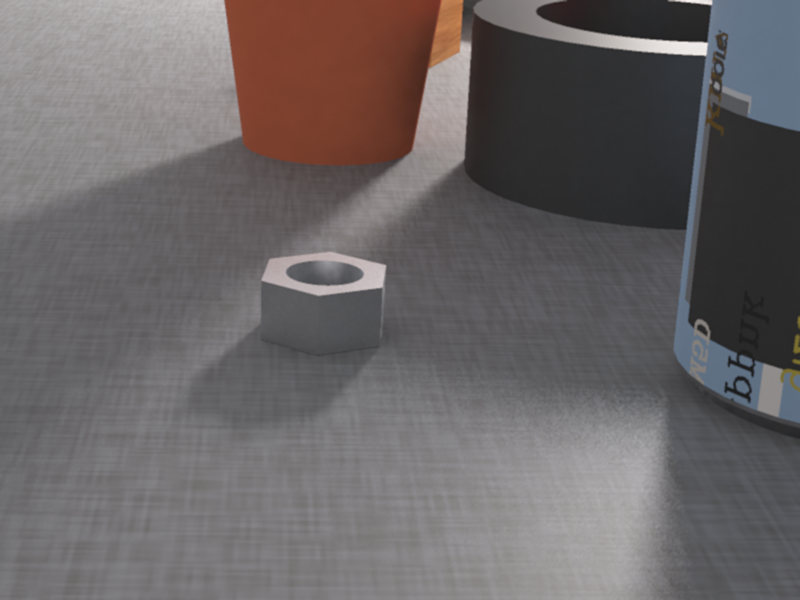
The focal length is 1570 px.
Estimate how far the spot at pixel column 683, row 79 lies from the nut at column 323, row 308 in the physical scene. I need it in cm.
approx. 14.0 centimeters
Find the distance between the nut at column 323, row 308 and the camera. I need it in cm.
approx. 32.6 centimeters
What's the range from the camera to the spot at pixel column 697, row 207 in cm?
approx. 31.1 centimeters
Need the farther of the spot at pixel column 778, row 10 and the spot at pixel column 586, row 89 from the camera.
the spot at pixel column 586, row 89
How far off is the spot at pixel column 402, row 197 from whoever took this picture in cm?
approx. 44.7 centimeters
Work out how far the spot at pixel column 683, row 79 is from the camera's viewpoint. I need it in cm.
approx. 41.5 centimeters
